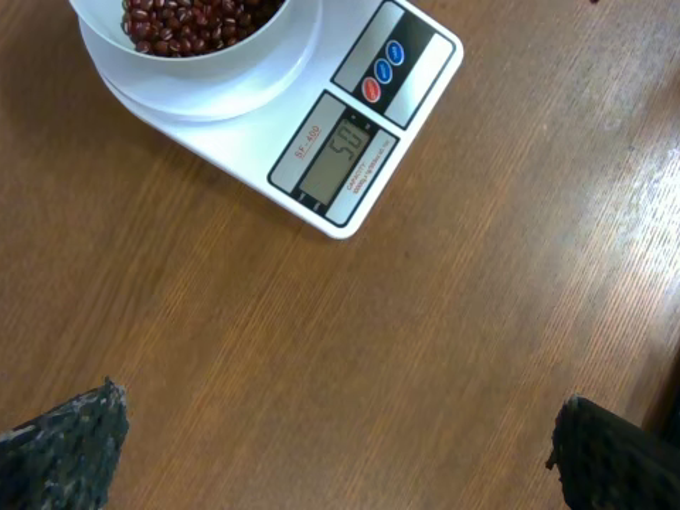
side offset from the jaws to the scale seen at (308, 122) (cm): 2.4 left
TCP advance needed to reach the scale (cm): 21.5
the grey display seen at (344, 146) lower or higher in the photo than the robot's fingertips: higher
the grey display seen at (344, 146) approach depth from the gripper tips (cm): 21.1
